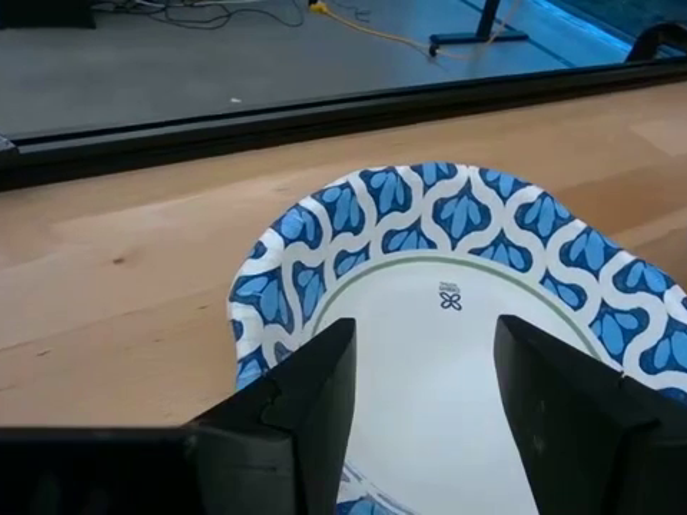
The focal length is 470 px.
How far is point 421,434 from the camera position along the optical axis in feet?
0.588

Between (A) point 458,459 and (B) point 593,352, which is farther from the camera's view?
(B) point 593,352

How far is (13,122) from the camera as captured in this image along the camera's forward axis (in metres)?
1.887

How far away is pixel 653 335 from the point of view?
183 millimetres

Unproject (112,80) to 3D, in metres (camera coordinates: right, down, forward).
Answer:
(-1.062, -0.816, 2.211)

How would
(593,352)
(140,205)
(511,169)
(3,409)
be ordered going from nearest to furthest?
(3,409) < (593,352) < (140,205) < (511,169)

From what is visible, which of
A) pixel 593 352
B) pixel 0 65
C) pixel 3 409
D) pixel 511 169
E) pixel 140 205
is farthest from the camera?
pixel 0 65

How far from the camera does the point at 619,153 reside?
370 mm

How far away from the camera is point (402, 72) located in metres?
2.764

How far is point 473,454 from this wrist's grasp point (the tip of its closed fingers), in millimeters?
93

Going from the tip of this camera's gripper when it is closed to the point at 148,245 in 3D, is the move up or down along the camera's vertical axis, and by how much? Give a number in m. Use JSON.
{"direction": "up", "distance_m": 0.026}

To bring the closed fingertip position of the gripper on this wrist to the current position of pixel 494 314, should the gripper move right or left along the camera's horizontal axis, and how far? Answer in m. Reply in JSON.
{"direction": "right", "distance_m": 0.057}

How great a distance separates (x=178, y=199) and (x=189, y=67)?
96.19 inches

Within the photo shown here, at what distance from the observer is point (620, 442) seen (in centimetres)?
5.4

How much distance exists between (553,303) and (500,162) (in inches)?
5.69

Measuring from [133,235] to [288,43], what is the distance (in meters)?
2.869

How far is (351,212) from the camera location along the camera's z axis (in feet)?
0.692

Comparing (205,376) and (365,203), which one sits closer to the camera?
(205,376)

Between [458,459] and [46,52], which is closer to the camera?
[458,459]

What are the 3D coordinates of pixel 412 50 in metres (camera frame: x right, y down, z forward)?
(0.457, -1.350, 3.009)

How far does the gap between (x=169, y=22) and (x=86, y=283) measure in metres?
3.063

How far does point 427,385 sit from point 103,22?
10.221 feet

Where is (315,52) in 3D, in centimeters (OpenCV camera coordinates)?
(-16.1, -121.7, 277.0)

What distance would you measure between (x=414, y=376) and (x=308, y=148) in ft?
0.592

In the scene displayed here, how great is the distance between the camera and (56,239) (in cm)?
23.0

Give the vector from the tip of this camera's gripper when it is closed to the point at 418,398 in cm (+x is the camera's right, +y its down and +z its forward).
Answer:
(1.4, 3.8, 8.1)

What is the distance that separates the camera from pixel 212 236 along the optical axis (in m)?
0.244
